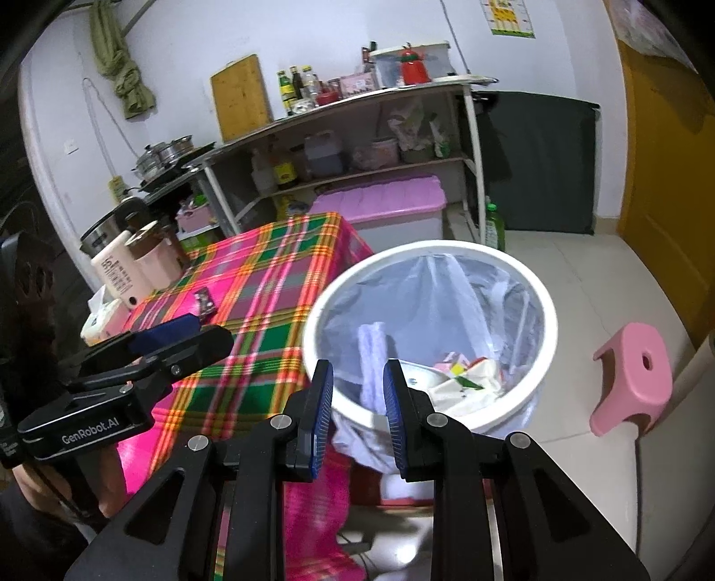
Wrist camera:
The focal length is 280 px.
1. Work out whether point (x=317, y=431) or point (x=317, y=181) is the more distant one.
Point (x=317, y=181).
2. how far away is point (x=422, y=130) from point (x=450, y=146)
Around 15.6 centimetres.
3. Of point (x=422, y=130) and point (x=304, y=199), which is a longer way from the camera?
Point (x=304, y=199).
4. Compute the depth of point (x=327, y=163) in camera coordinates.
Around 112.4 centimetres.
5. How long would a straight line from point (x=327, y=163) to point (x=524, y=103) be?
Around 92.8 centimetres.
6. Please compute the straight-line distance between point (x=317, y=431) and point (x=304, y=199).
Around 140.4 centimetres.
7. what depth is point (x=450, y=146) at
Around 102.8 centimetres.
